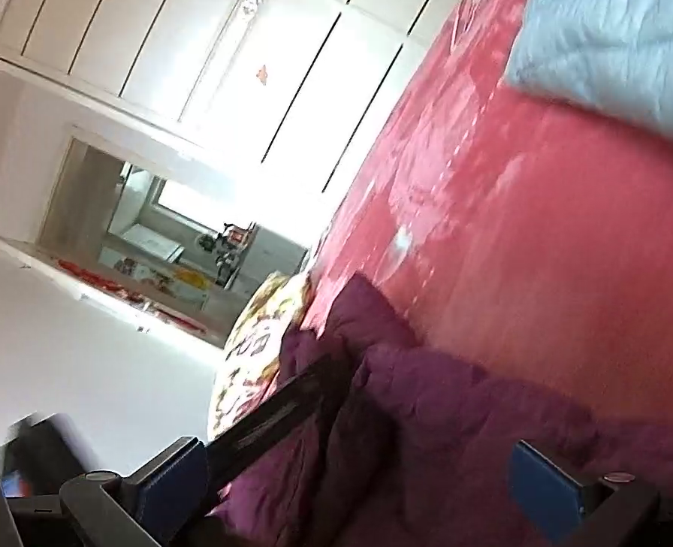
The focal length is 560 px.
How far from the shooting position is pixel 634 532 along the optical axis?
0.069 meters

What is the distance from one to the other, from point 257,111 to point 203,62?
1.022 ft

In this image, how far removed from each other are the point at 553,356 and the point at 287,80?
214.6cm

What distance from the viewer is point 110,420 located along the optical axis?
229.9 cm

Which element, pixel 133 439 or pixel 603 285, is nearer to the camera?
pixel 603 285

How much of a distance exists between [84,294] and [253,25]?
4.820ft

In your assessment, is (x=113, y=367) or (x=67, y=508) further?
(x=113, y=367)

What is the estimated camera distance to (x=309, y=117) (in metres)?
2.217

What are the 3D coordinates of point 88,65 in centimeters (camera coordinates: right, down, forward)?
(-108.9, -92.6, 215.0)

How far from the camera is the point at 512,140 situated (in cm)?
34.8

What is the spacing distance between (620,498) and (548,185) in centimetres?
21.6

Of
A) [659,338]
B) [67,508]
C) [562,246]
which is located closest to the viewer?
[67,508]

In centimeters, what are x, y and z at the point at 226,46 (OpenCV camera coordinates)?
(-45.8, -93.3, 211.9)

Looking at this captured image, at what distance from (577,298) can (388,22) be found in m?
2.121

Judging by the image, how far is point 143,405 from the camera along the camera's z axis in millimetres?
2496

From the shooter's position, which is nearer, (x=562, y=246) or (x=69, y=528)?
(x=69, y=528)

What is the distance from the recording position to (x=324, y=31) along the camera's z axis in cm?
208.9

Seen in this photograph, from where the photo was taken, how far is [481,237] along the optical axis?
320mm

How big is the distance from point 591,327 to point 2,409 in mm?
2452

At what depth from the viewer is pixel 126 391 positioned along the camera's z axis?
252.9cm

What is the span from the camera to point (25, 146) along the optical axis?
8.519 ft

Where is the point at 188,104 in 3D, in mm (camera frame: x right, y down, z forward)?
(-622, -716, 2210)

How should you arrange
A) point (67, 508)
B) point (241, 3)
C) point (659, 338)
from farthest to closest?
point (241, 3)
point (659, 338)
point (67, 508)
